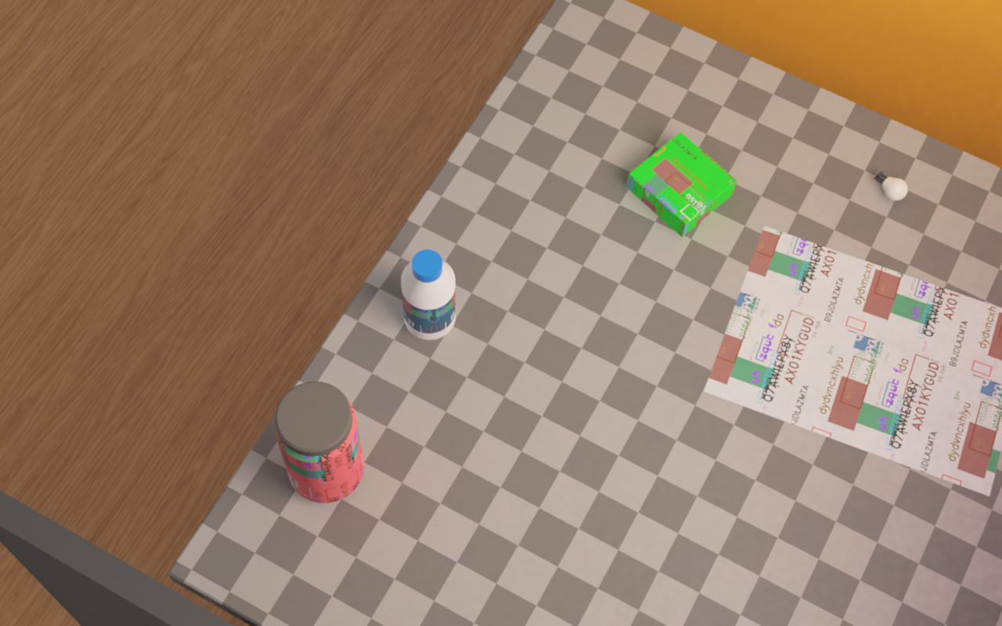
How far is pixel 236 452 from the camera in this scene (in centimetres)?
234.3

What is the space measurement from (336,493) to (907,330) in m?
0.614

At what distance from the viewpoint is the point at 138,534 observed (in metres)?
2.278

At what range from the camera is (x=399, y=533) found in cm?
138.0

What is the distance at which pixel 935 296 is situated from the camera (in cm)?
150.8

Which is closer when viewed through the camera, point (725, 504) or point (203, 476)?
point (725, 504)

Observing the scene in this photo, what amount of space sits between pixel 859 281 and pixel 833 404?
0.148 m

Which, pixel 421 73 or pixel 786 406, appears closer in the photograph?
pixel 786 406

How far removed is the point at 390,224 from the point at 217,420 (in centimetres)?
46.6

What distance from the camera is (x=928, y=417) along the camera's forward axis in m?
1.447

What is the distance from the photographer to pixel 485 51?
2.715 meters

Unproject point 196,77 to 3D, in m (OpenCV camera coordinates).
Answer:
(-0.570, -0.440, 2.672)

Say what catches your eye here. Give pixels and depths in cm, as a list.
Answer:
- bulb [892,186]: 154.3 cm

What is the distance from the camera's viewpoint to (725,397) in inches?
57.13

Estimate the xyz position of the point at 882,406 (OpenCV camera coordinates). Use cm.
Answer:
(38.7, 9.5, 145.1)

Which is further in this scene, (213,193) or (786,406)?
(213,193)

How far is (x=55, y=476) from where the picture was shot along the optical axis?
7.605 ft

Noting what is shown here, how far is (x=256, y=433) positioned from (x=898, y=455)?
1230 mm
